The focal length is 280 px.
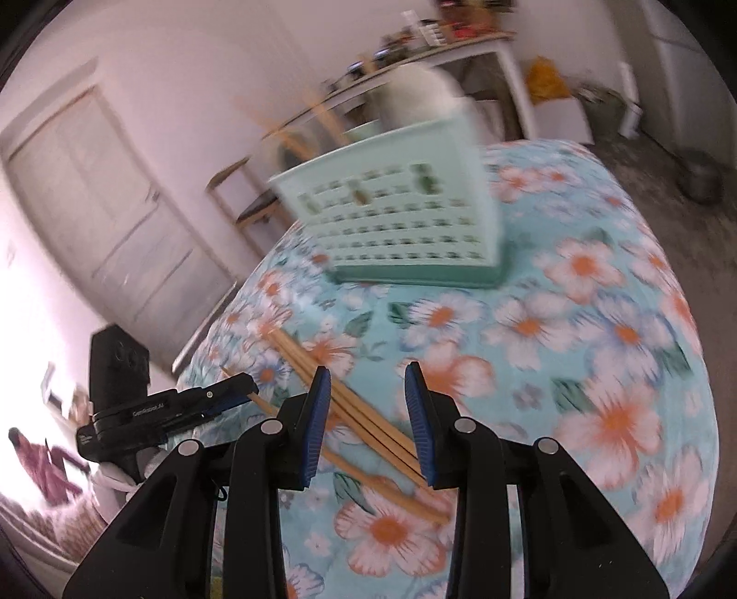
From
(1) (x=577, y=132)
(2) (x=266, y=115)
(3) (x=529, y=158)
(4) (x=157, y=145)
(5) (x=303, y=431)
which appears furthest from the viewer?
(2) (x=266, y=115)

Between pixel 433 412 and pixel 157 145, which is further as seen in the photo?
pixel 157 145

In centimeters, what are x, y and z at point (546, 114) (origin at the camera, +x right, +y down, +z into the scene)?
(104.5, -109.3, 110.4)

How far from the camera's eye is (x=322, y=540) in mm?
128

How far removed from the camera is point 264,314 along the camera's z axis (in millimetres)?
331

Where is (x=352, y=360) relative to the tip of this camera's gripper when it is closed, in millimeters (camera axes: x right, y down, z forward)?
(-11, 8, 96)

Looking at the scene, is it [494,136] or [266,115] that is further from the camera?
[266,115]

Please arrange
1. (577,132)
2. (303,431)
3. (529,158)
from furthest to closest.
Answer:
(577,132)
(529,158)
(303,431)

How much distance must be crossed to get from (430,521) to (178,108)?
214.8cm

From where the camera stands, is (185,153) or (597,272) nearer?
(597,272)

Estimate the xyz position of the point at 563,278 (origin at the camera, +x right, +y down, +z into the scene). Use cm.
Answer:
(14.9, -2.0, 17.6)

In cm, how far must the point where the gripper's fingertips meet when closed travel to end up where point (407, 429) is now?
6.1

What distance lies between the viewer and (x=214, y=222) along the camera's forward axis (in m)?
1.564

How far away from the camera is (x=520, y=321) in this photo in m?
0.176

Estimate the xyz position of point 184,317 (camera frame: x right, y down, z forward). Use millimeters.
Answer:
(-1211, 84, 1631)

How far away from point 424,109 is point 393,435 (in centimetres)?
21.5

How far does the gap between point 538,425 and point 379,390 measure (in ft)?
0.365

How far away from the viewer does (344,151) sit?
0.586 ft

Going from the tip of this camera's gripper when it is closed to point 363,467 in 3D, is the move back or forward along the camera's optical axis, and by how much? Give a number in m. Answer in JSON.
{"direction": "forward", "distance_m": 0.029}

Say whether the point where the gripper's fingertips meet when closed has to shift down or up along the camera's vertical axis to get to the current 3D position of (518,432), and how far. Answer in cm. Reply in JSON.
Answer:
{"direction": "down", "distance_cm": 3.5}

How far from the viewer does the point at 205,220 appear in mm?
1525

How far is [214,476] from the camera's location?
0.064 meters

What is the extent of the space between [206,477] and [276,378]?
0.195m

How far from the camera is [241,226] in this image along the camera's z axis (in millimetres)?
1507

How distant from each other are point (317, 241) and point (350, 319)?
93 millimetres

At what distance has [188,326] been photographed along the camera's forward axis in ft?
5.416

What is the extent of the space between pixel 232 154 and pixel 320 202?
1804mm
